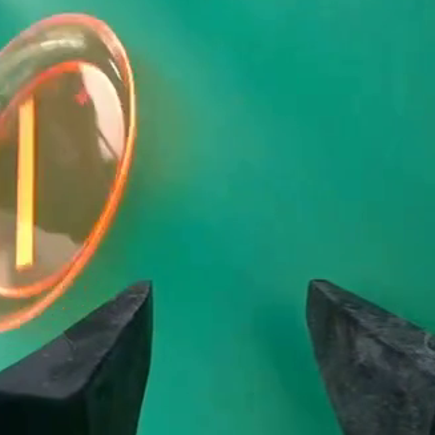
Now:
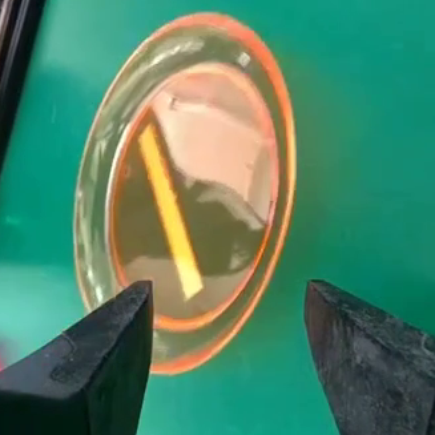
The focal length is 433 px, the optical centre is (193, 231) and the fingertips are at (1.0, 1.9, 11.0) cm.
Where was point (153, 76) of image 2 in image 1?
[37, 61]
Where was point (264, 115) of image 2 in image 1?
[119, 116]
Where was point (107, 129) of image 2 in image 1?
out of view
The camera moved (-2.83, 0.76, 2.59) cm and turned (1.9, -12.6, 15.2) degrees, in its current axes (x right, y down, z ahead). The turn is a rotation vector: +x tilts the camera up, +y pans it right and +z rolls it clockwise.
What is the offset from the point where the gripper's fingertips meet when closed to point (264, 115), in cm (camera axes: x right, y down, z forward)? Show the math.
Match in image 1: (119, 116)
Lens distortion: small
With the camera's turn undone = (119, 116) rotated by (-1.9, 12.6, -15.2) degrees = (189, 144)
Shift in x = 189 - 264 = -75 px
Pixels from centre = 189 - 193 = -4 px
Depth = (focal length * move right - pixels from centre * move ahead) / shift = (433 * (-2.83) - (-4) * 2.59) / (-75) = (-1225.39 - (-10.36)) / (-75) = -1215.03 / (-75) = 16.2 cm
Right of the camera = (x - centre x) * depth / focal length = (264 - 193) * 16.2 / 433 = 2.7 cm
Down from the camera = (y - centre y) * depth / focal length = (115 - 231) * 16.2 / 433 = -4.3 cm
From the fingertips = (right, down, depth) - fingertips = (2.7, -4.3, 16.2) - (1.0, 1.9, 11.0) = (1.7, -6.2, 5.2) cm
Between the fingers? no
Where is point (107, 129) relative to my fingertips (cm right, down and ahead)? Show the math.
Match in image 1: out of view, so can't triangulate
Depth by eye ~ 26.1 cm
Right of the camera = (x - centre x) * depth / focal length = (107 - 193) * 26.1 / 433 = -5.2 cm
Down from the camera = (y - centre y) * depth / focal length = (129 - 231) * 26.1 / 433 = -6.1 cm
From the fingertips = (right, down, depth) - fingertips = (-5.2, -6.1, 26.1) - (1.0, 1.9, 11.0) = (-6.2, -8.0, 15.1) cm
Between the fingers? no
